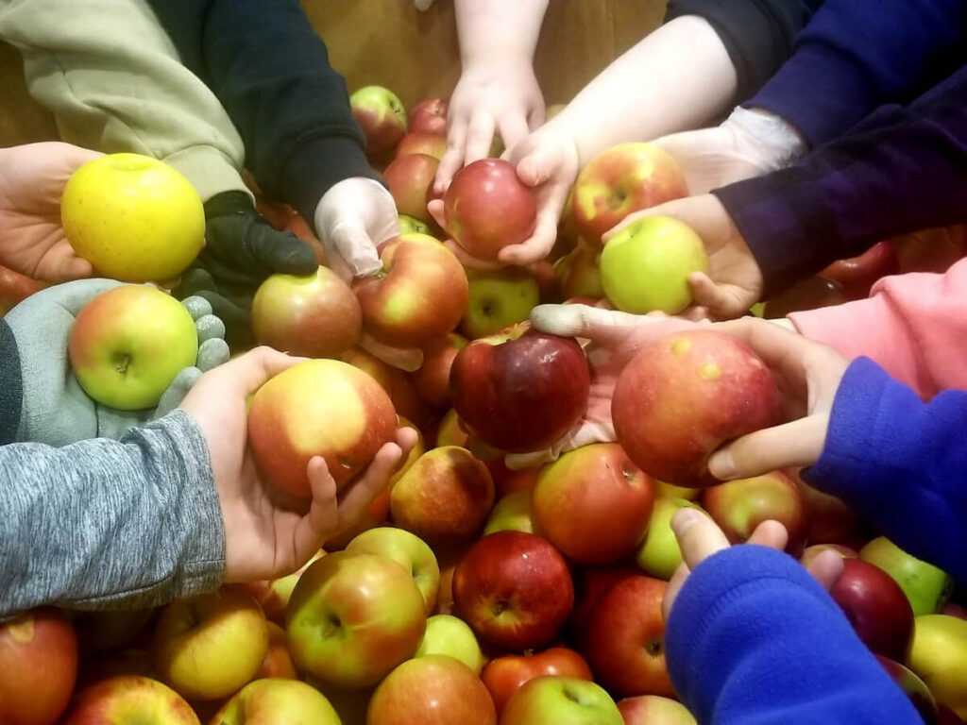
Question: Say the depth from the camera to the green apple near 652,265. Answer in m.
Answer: ~0.704 m

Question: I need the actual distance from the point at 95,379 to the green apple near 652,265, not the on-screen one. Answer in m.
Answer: ~0.321 m

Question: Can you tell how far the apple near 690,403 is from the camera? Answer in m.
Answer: ~0.581 m

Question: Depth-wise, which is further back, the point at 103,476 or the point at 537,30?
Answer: the point at 537,30

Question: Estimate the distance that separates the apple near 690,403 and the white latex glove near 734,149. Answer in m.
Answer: ~0.294 m

